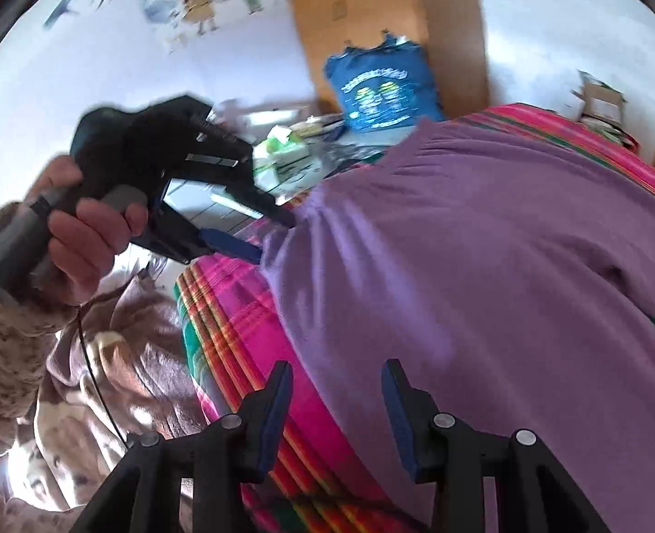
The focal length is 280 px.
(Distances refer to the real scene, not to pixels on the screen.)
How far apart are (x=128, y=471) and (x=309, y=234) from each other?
0.227 meters

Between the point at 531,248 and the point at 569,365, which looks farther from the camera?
the point at 531,248

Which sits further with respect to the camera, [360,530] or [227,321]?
[227,321]

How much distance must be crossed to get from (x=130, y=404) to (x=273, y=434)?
25.48 inches

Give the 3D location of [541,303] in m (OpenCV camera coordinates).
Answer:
(0.145, 0.022, 0.151)

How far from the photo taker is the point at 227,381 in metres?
0.182

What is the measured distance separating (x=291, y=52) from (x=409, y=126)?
48.37 inches

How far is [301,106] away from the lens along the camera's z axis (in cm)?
147.5

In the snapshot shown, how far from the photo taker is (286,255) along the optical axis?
0.800 ft

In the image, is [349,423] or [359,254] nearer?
[349,423]

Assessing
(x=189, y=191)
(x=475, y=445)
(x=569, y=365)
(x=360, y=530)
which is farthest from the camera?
(x=189, y=191)

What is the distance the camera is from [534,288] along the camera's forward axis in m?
0.160

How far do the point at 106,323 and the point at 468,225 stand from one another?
104.2 cm

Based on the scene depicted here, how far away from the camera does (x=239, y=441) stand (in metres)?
0.070

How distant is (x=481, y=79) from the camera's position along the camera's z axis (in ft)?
3.985

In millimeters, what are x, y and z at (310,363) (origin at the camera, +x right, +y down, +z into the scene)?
(-11, 62, 172)

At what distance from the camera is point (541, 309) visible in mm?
148

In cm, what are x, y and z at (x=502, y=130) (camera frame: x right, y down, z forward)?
(28.4, -23.4, 36.3)

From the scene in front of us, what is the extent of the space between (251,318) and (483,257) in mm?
186

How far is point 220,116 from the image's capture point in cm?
139.6

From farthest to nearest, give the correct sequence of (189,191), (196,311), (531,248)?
(189,191) > (196,311) > (531,248)

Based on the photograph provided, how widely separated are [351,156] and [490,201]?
0.515 metres

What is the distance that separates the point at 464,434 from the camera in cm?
6.4
